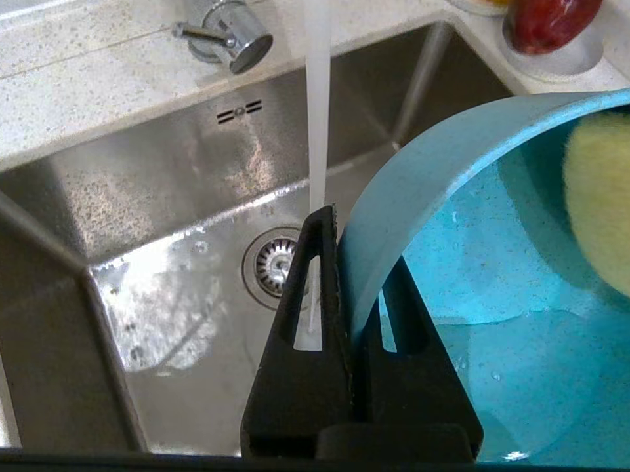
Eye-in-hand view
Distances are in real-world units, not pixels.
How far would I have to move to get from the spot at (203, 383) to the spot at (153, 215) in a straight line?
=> About 203 mm
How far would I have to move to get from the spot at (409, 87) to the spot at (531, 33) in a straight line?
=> About 140 mm
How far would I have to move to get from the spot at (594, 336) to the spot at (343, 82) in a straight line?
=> About 393 mm
